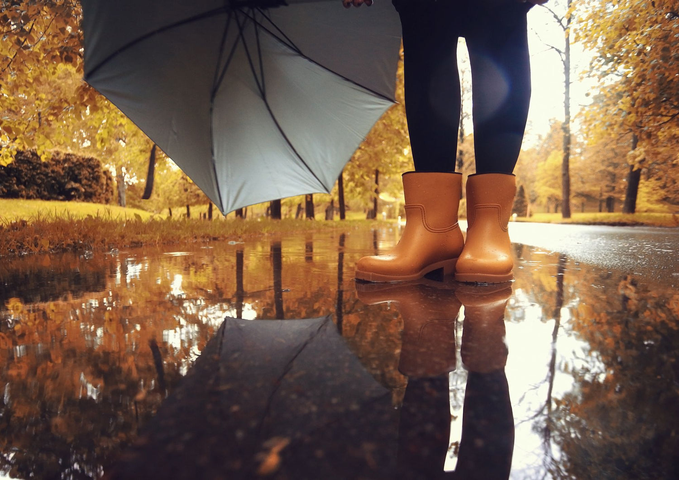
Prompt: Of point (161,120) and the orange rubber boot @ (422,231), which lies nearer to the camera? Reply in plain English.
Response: The orange rubber boot @ (422,231), it seems.

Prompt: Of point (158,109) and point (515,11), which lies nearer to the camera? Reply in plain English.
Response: Point (515,11), it seems.

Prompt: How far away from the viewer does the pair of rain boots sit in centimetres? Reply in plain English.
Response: Its depth is about 103.9cm.

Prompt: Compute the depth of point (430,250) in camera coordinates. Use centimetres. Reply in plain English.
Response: Somewhere near 101.4cm.

